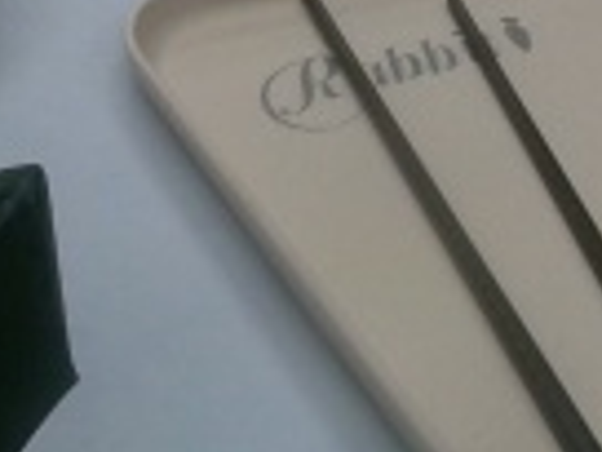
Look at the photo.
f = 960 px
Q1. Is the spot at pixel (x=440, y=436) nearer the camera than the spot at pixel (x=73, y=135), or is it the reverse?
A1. The spot at pixel (x=440, y=436).

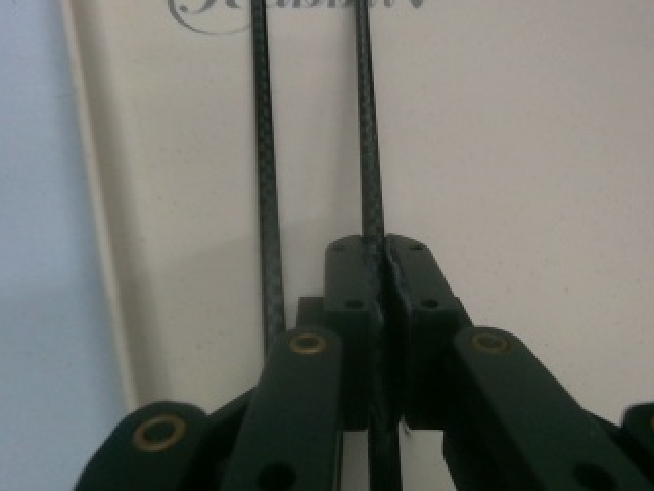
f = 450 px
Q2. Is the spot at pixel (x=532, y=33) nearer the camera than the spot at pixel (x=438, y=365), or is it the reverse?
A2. The spot at pixel (x=438, y=365).

